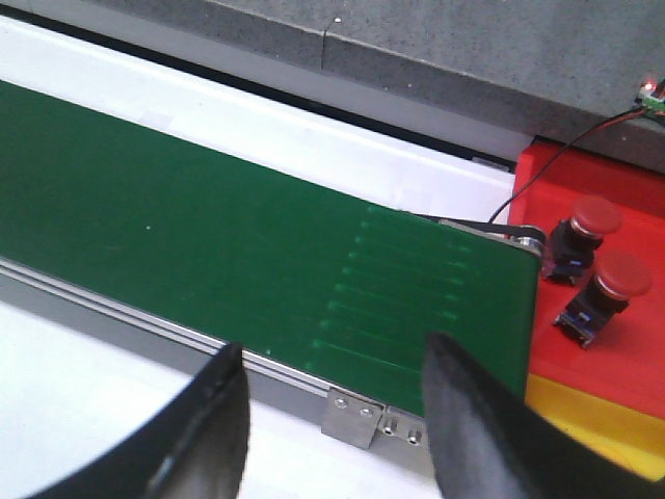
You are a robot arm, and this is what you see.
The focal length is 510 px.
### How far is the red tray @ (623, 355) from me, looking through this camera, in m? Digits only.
0.406

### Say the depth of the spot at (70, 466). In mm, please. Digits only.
322

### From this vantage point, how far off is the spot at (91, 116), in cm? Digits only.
41.9

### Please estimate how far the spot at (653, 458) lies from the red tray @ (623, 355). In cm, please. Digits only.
7.9

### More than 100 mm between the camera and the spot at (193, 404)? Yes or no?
no

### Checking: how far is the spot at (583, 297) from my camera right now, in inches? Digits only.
15.3

